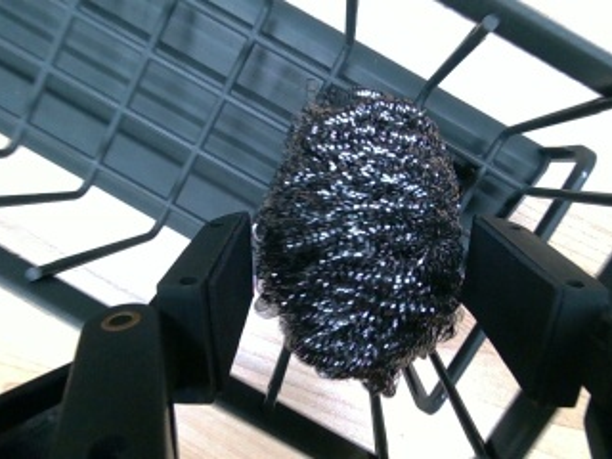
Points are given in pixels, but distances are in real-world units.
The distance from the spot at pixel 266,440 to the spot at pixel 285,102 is 0.15 m.
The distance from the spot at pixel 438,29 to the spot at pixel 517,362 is 0.14 m.
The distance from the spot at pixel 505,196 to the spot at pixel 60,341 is 0.20 m.
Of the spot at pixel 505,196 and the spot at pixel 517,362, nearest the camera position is the spot at pixel 517,362.
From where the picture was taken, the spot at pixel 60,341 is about 0.20 m away.
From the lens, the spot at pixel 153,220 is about 0.18 m away.
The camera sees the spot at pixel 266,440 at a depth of 0.19 m.
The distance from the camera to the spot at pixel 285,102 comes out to 0.14 m.
